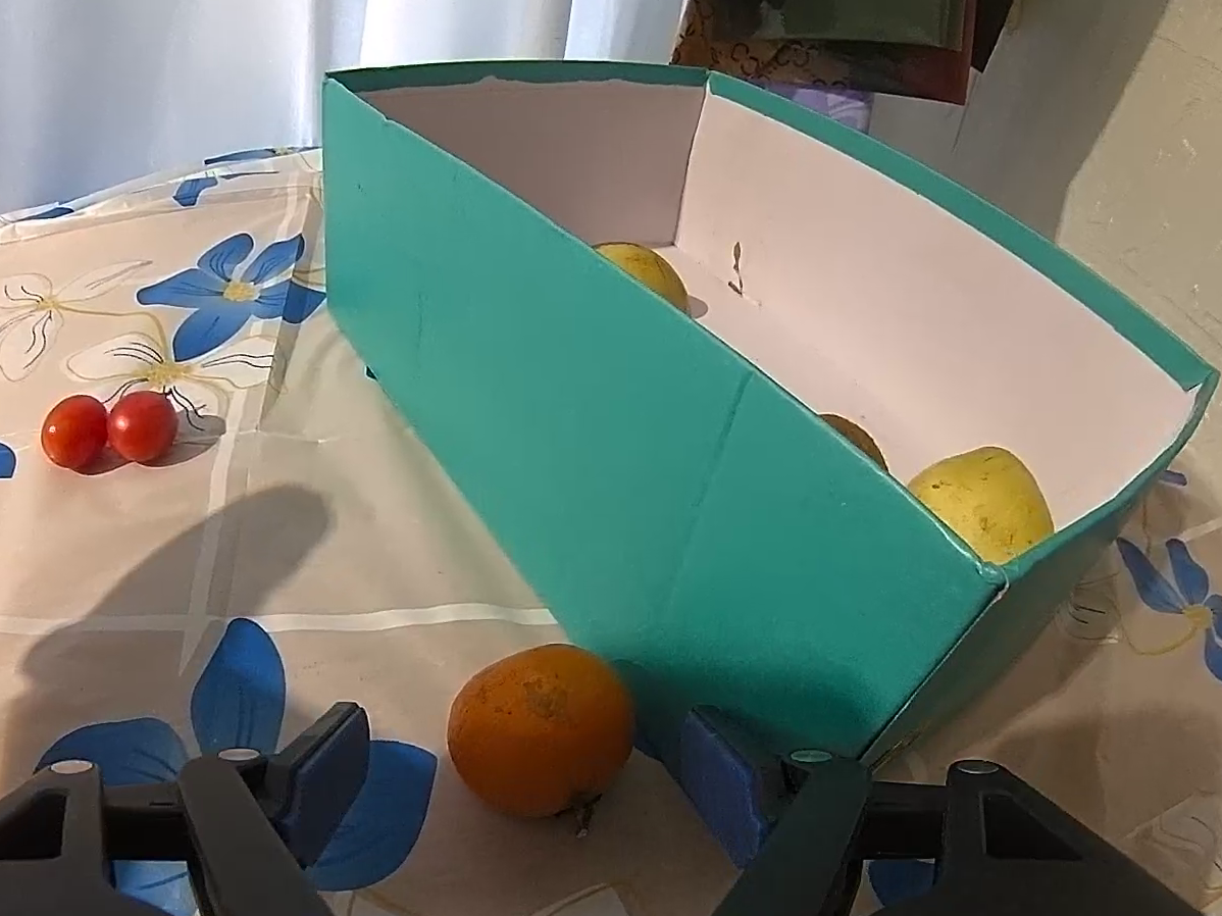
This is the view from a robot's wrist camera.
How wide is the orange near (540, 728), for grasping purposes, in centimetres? 4.1 cm
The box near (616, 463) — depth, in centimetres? 16.5 cm
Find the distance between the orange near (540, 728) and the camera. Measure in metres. 0.155 m
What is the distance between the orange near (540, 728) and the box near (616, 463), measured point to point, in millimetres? 59 mm
